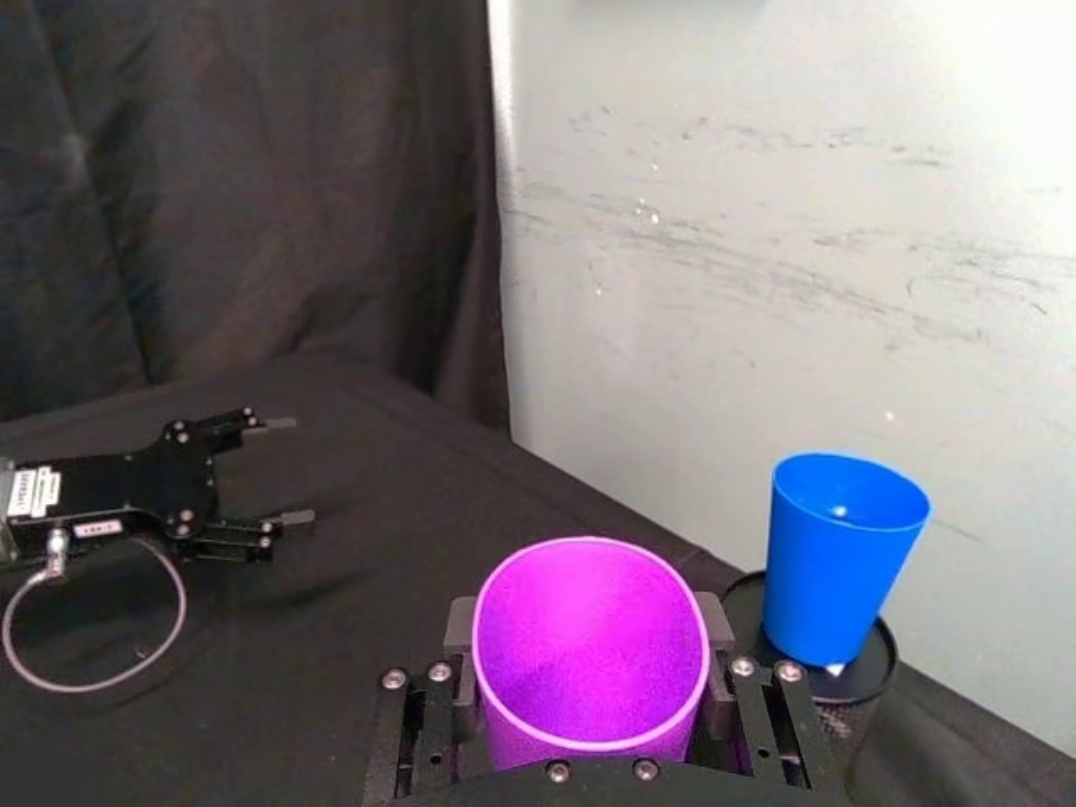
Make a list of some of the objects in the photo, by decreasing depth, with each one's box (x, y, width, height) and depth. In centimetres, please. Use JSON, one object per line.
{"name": "black mesh cup", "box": [723, 572, 175, 213], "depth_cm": 28.0}
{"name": "blue cup", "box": [763, 454, 167, 212], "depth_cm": 25.8}

